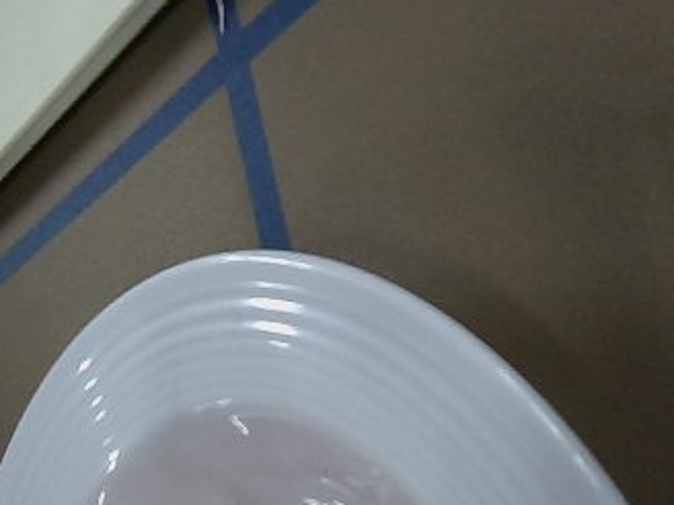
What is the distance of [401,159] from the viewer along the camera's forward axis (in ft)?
0.688

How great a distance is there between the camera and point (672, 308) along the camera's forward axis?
161 mm

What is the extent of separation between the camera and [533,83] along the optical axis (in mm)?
187

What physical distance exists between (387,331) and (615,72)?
0.064 meters

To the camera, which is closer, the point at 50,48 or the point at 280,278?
the point at 280,278

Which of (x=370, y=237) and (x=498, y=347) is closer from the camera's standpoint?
(x=498, y=347)

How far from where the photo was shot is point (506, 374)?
0.145m

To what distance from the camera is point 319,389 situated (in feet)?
0.572

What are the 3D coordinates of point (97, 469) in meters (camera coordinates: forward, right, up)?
(0.220, -0.056, -0.051)

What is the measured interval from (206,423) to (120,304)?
3.5cm

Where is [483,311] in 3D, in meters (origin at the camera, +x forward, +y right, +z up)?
(0.189, 0.029, -0.012)

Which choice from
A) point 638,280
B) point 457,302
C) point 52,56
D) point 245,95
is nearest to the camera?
point 638,280

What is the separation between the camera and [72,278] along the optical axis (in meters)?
0.305

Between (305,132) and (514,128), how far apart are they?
0.201 feet

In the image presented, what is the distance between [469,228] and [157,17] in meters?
0.138

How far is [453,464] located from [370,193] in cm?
8.1

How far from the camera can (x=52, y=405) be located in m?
0.228

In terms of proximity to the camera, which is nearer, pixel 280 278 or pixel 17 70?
pixel 280 278

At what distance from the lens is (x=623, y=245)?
0.169m

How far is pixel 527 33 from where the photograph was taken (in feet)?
0.623

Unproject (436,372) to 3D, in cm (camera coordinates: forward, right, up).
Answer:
(15.2, 1.6, -1.9)

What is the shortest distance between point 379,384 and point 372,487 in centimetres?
2.3

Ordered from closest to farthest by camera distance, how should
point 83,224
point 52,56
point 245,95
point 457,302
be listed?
point 457,302 < point 245,95 < point 83,224 < point 52,56
